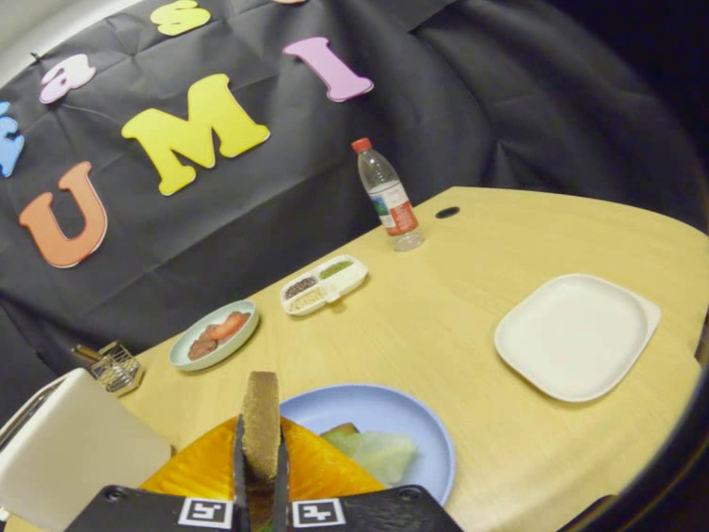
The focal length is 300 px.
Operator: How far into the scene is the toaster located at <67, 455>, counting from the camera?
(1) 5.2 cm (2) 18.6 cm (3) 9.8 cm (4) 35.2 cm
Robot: 3
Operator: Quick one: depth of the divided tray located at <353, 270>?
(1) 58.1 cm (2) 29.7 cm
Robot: 1
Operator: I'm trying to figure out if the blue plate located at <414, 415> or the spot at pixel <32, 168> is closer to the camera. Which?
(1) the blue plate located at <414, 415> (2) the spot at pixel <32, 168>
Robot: 1
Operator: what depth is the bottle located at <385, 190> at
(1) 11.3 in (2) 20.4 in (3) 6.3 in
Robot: 2
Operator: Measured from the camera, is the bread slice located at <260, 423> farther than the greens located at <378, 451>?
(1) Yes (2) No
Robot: 2
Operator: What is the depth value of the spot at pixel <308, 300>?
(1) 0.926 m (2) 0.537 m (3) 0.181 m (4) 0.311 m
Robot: 2
